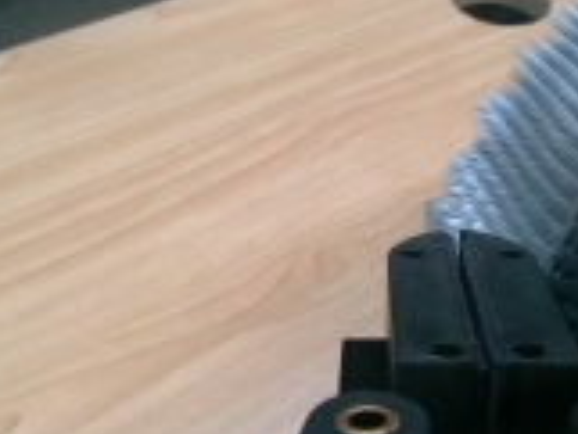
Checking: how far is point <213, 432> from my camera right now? 22.2 cm
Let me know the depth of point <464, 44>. 35.4 cm
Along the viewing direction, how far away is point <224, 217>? 28.2 cm
